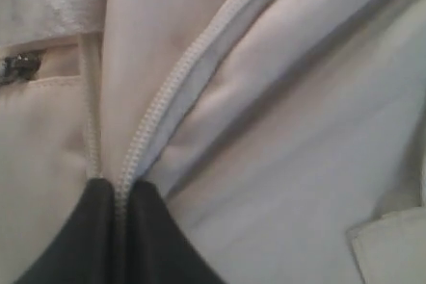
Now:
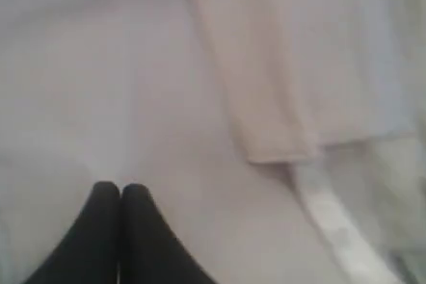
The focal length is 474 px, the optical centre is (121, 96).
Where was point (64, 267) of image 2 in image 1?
on the gripper
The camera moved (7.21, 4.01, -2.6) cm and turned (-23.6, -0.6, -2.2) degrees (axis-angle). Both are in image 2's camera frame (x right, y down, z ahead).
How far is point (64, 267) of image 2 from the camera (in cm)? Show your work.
Match in image 1: it moves with the camera, so can't triangulate
Estimated depth ≈ 7.9 cm
